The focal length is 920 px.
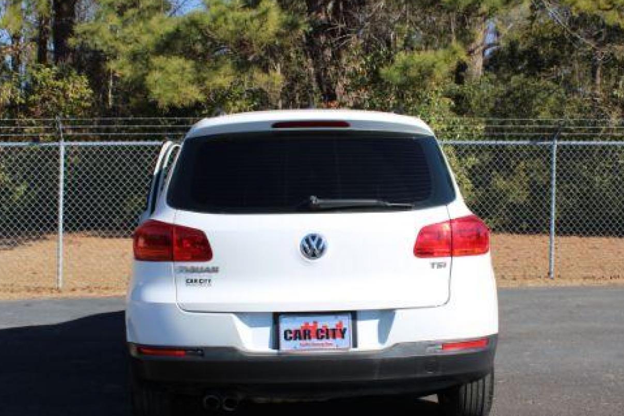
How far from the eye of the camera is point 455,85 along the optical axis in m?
18.8

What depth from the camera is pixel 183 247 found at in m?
4.55

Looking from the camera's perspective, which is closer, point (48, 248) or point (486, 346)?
point (486, 346)

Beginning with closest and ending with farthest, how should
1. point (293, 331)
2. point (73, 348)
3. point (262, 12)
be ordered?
1. point (293, 331)
2. point (73, 348)
3. point (262, 12)

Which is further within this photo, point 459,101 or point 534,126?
point 459,101

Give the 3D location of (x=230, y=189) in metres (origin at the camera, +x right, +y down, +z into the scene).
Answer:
(-0.41, -0.09, 4.63)

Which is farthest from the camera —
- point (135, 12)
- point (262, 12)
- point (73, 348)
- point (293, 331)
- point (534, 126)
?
point (135, 12)

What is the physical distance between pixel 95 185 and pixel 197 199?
48.7ft

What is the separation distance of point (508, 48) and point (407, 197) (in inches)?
718

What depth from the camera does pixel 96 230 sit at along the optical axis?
19.1 m

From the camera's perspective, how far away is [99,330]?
8.54m

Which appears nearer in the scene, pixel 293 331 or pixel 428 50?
pixel 293 331

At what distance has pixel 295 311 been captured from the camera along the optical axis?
4472 millimetres

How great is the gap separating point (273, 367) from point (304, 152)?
1.09 metres

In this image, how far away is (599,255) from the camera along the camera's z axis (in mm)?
14754

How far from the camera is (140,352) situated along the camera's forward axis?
466 cm

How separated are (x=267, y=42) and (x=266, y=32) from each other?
1.48 feet

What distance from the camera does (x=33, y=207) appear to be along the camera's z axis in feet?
64.0

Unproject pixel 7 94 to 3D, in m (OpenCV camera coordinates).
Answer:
(-6.53, -2.45, 20.19)

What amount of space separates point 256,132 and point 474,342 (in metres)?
1.54

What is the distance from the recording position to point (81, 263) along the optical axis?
1437cm

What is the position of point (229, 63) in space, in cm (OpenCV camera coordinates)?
(-141, -247, 1585)

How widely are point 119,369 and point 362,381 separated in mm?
2918
